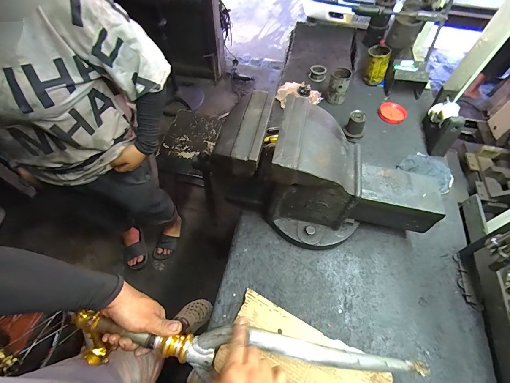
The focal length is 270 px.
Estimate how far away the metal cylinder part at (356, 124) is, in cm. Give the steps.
Edges: (363, 111), (349, 140)
Physical size parallel to the image plane ≈ 10.3 cm
Size in pixels = √((363 − 349)² + (140 − 111)²) = 32 px
Depth = focal length × physical size / size in pixels = 270 × 10.3 / 32 = 86.9 cm
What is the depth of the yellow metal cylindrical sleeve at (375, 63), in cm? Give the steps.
Edges: (380, 45), (373, 86)
Physical size parallel to the image plane ≈ 15.5 cm
Size in pixels = √((380 − 373)² + (86 − 45)²) = 42 px
Depth = focal length × physical size / size in pixels = 270 × 15.5 / 42 = 99.6 cm
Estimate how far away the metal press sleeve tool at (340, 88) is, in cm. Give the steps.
Edges: (343, 67), (332, 104)
Physical size parallel to the image plane ≈ 13.7 cm
Size in pixels = √((343 − 332)² + (104 − 67)²) = 39 px
Depth = focal length × physical size / size in pixels = 270 × 13.7 / 39 = 94.8 cm
